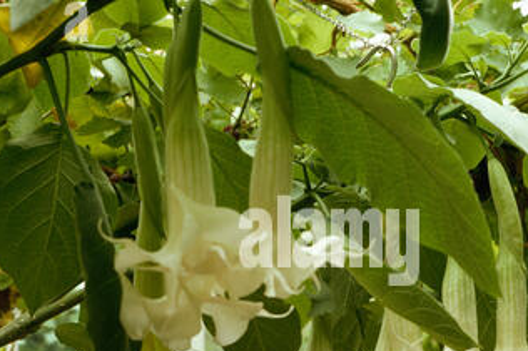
Question: Estimate the camera's range to the green leaf at 102,340. [inches]
Answer: 39

Question: Give your best guess for how wide the flared flower mouth at 192,278 is. [inches]
Answer: 5

Question: Which object has the greater depth, the flared flower mouth at 192,278 or the flower tube at 510,326?
Answer: flower tube

